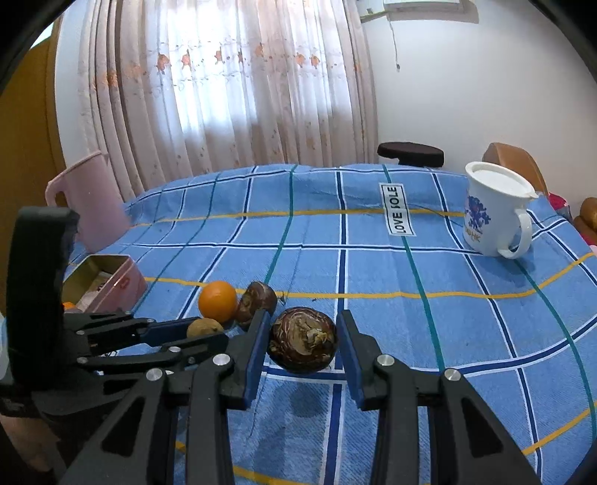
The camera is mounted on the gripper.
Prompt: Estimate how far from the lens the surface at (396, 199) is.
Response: Estimated at 30.2 centimeters.

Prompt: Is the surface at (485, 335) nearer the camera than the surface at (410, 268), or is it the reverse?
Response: The surface at (485, 335) is nearer.

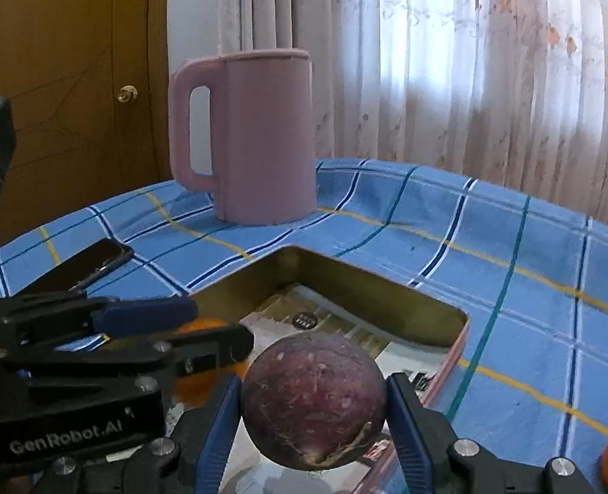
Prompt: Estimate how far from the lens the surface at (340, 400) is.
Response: Estimated at 9.1 centimeters.

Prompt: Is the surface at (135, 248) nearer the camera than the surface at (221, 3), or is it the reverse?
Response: The surface at (135, 248) is nearer.

